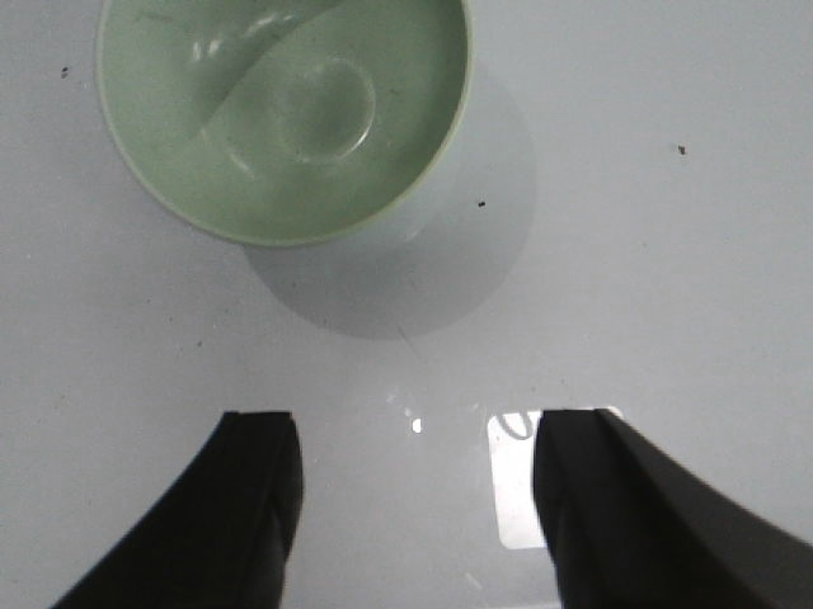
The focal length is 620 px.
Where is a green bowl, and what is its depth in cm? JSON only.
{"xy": [277, 121], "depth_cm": 28.6}
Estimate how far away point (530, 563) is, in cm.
27.5
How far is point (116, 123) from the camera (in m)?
0.231
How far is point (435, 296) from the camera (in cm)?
28.0
